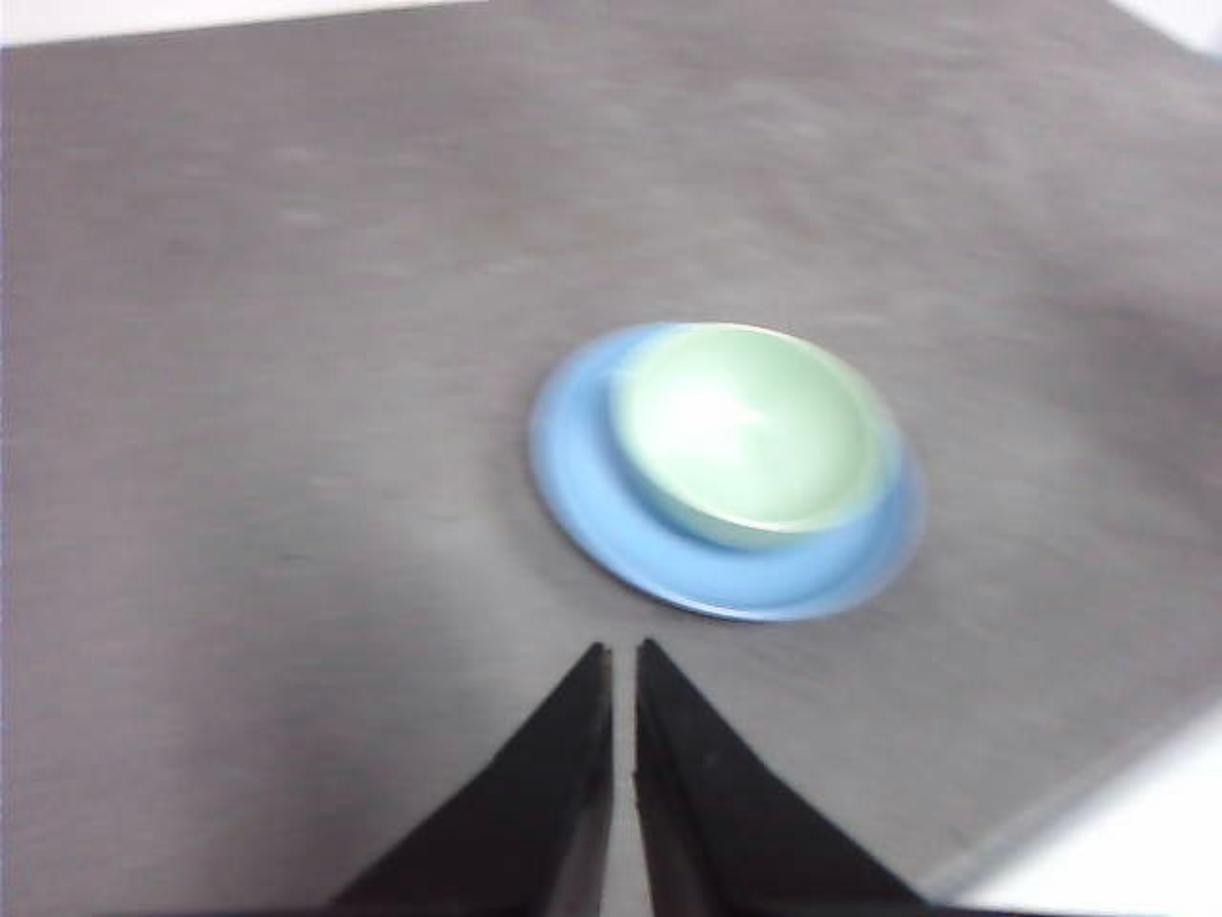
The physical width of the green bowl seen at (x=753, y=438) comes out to 140 mm.
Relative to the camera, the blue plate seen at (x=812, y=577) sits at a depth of 442 mm.
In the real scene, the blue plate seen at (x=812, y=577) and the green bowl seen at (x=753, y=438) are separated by 92 mm, point to point.
